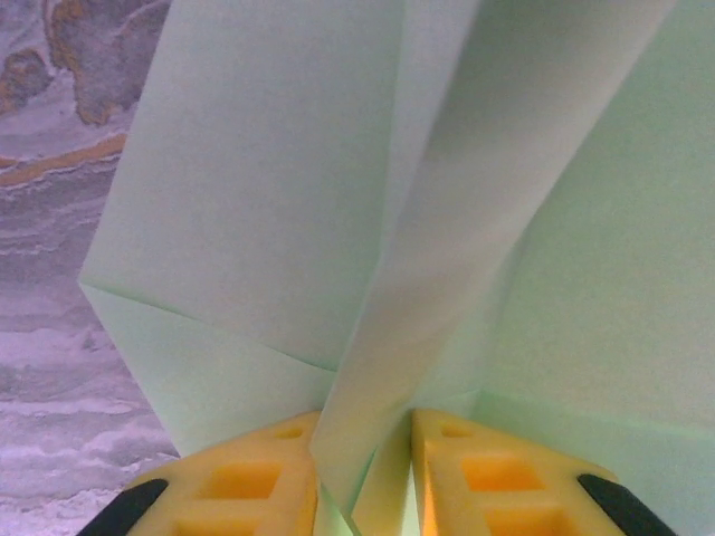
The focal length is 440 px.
Q: How much distance separates the camera from pixel 378,56, in cm?
A: It's 7.3cm away.
Q: Estimate the distance from the camera to the folded green paper at 278,201. In cm, please.
A: It's roughly 7.9cm from the lens.
Q: From the camera, how far is pixel 523,338, in cm?
A: The depth is 9.0cm.
